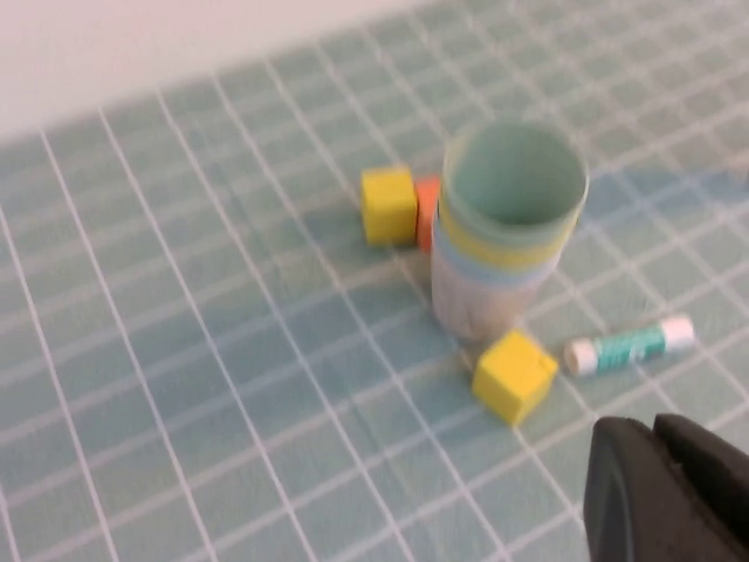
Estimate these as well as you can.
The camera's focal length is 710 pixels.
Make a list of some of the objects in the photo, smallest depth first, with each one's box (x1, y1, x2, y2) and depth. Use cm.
- yellow cube: [472, 330, 558, 425], 41.6 cm
- white cup: [431, 217, 559, 342], 42.4 cm
- teal and white marker: [564, 315, 695, 377], 44.6 cm
- yellow cube: [362, 169, 418, 245], 48.7 cm
- red block: [414, 176, 441, 253], 48.8 cm

